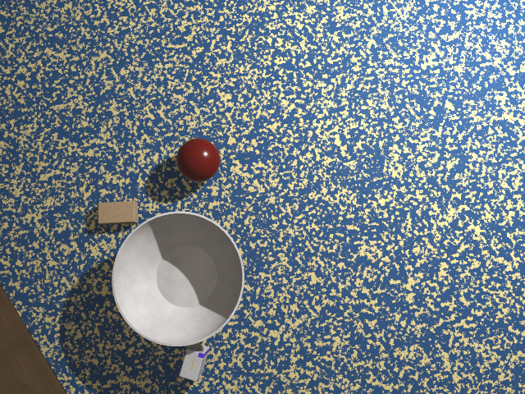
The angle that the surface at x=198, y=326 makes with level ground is 54 deg.
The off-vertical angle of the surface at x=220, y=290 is 45 deg.
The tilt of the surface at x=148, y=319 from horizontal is 57 deg.
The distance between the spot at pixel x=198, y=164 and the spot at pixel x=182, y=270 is 15.6 centimetres.
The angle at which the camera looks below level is 82 deg.
